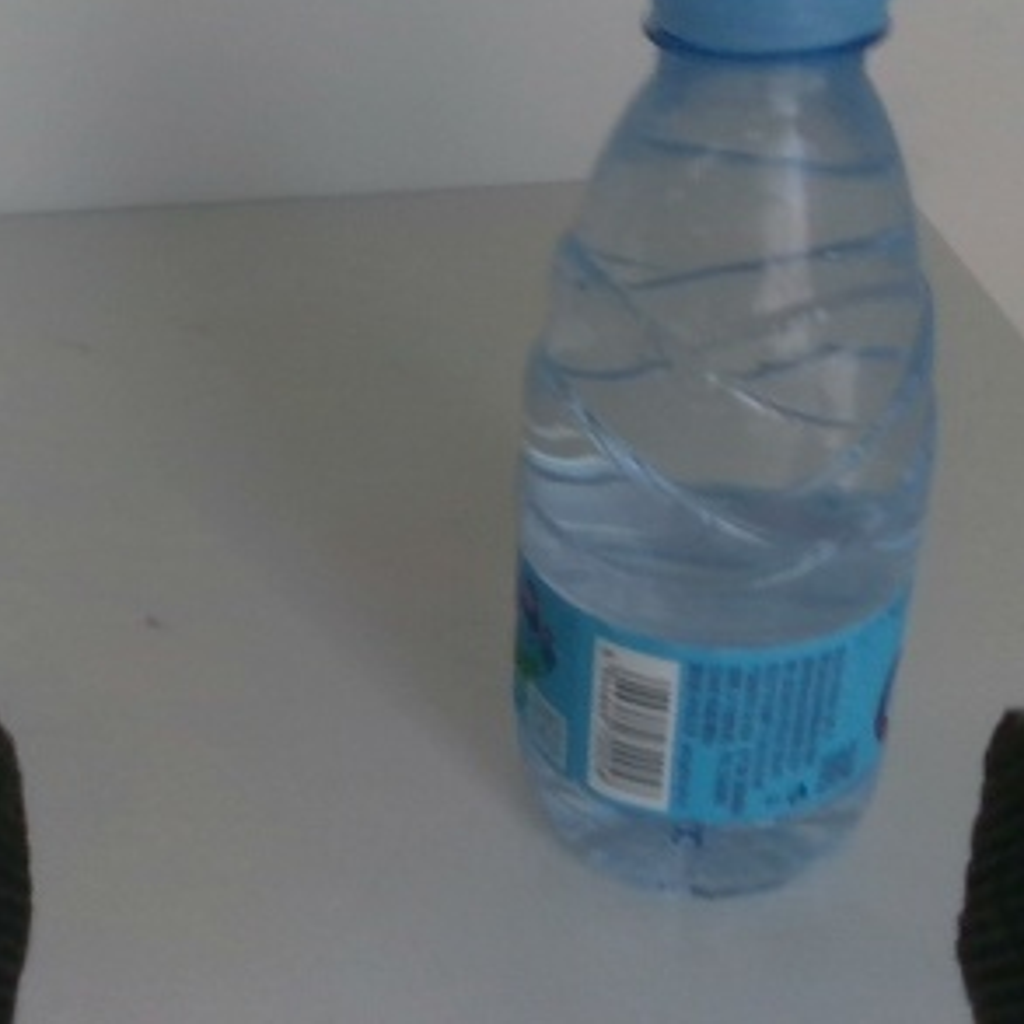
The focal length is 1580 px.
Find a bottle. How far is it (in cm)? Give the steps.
Pixel: (648, 518)
Opposite edges: (525, 382), (930, 400)
Size in pixels = √((930 − 525)² + (400 − 382)²) = 405 px
Physical size ≈ 6.2 cm
Depth = focal length × physical size ÷ size in pixels = 1580 × 6.2 ÷ 405 = 24.2 cm
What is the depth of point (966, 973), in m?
0.118
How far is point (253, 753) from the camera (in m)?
0.310
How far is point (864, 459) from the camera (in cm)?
23.5
